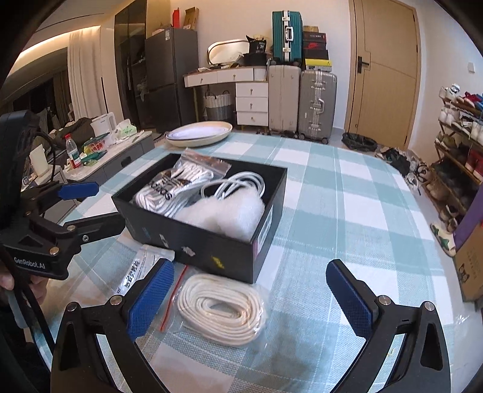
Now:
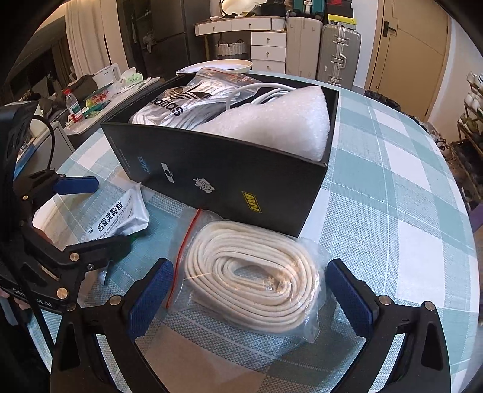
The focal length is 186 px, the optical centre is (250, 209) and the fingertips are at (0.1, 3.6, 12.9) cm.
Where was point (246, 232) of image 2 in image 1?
[217, 281]
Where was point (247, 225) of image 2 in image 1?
[218, 276]
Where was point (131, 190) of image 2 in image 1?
[140, 251]
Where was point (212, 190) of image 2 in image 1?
[194, 254]
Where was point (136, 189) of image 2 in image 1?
[143, 250]
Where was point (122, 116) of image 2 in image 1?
[127, 193]
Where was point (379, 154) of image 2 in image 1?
[335, 207]
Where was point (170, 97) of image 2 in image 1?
[162, 181]
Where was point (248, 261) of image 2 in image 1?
[218, 300]
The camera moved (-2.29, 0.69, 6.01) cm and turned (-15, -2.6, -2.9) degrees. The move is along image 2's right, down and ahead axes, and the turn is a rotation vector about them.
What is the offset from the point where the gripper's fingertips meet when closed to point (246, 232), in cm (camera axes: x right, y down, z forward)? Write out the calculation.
In image 1: (217, 281)
Lens distortion: too large to triangulate
Depth by eye ≈ 11.4 cm
Right of the camera = (x − centre x) × depth ÷ focal length = (246 − 250) × 11.4 ÷ 186 = -0.2 cm
Down from the camera = (y − centre y) × depth ÷ focal length = (232 − 209) × 11.4 ÷ 186 = 1.4 cm
Offset = (right, down, depth) − fingertips = (-0.2, 1.4, 11.4) − (0.1, 3.6, 12.9) = (-0.3, -2.2, -1.5) cm
If I closed now, would that point be between the fingertips? no
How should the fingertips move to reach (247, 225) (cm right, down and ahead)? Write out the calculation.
In image 1: (218, 276)
Lens distortion: too large to triangulate
Depth by eye ≈ 11.8 cm
Right of the camera = (x − centre x) × depth ÷ focal length = (247 − 250) × 11.8 ÷ 186 = -0.2 cm
Down from the camera = (y − centre y) × depth ÷ focal length = (225 − 209) × 11.8 ÷ 186 = 1.0 cm
Offset = (right, down, depth) − fingertips = (-0.2, 1.0, 11.8) − (0.1, 3.6, 12.9) = (-0.3, -2.6, -1.1) cm
If I closed now, would that point be between the fingertips? no
